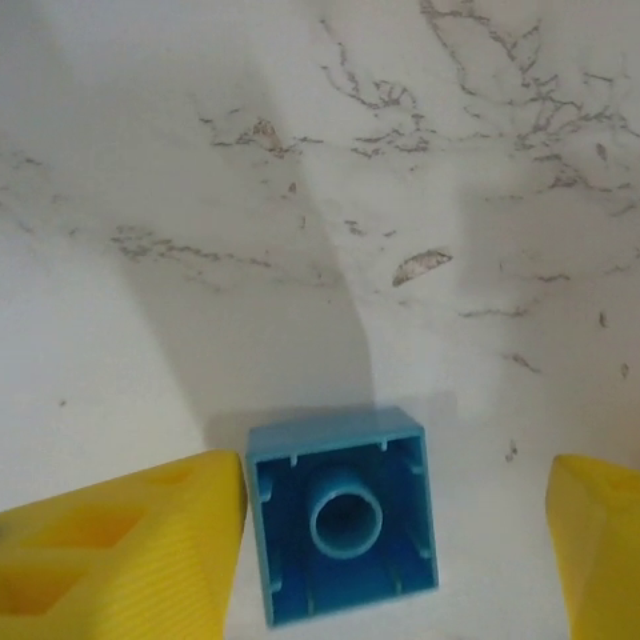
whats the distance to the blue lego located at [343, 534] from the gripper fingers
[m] 0.015
